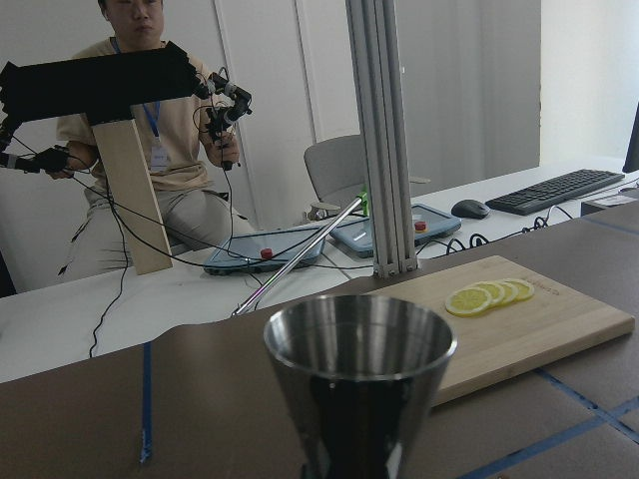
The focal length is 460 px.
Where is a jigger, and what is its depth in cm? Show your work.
Position in the image: (351, 394)
Edge pixels: (281, 387), (437, 387)
Span in pixels = 437 - 281 = 156 px
Actual span ≈ 7.2 cm
Depth = focal length * actual span / span in pixels = 460 * 7.2 / 156 = 21.2 cm
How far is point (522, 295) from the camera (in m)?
0.60
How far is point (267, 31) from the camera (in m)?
2.45
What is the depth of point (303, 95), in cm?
260.7
